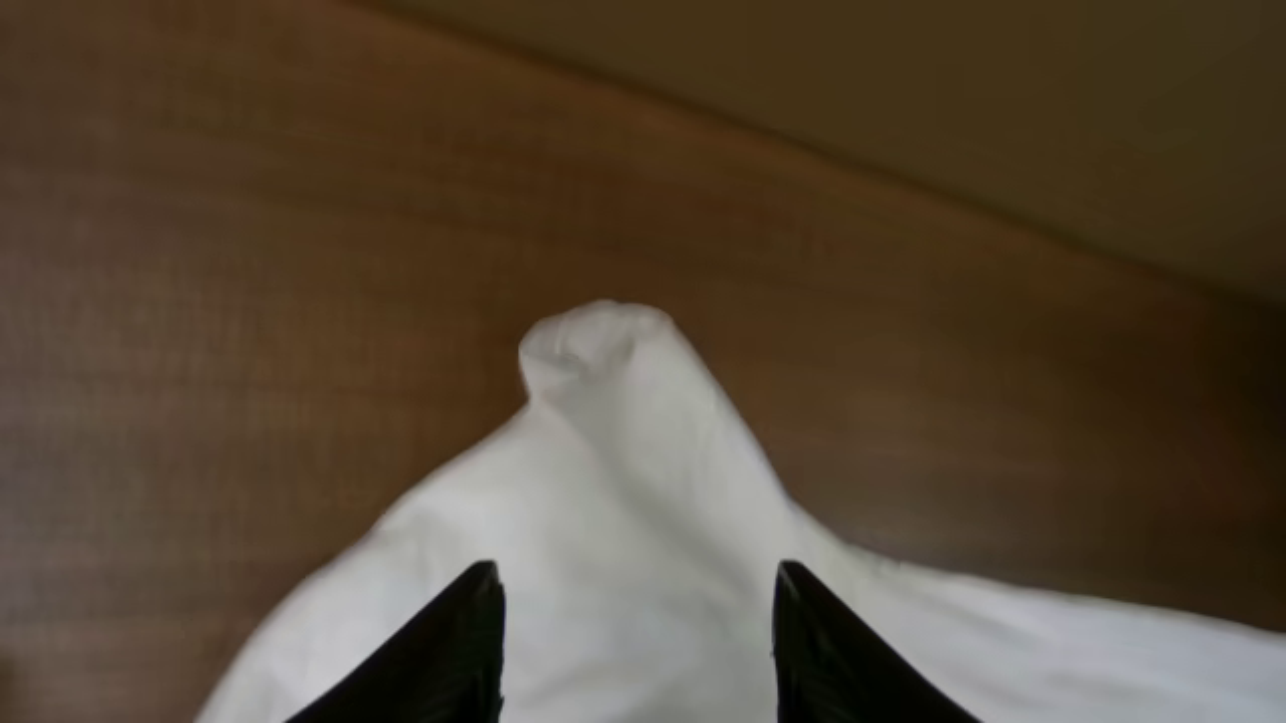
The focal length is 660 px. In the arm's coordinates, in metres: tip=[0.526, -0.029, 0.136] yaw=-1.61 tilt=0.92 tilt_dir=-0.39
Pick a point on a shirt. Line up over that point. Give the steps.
Shirt: at (623, 442)
Spot straight below the gripper: (457, 609)
Error right in the image ≈ 0.058 m
Error up in the image ≈ 0.065 m
Image right, in the arm's axes = (cos(yaw), sin(yaw)) = (cos(-1.61), sin(-1.61)) = (-0.039, -0.999)
Image up, in the arm's axes = (-sin(yaw), cos(yaw)) = (0.999, -0.039)
Move = error right × image right + error up × image up = 0.058 × (-0.039, -0.999) + 0.065 × (0.999, -0.039) = (0.063, -0.060) m
New position = tip + move = (0.526, -0.029) + (0.063, -0.060) = (0.589, -0.089) m
Distance to move = √(0.063² + (-0.060)²) = 0.087 m
Lined up to begin with (within 0.02 m)? 0.087 ≥ 0.02, so no
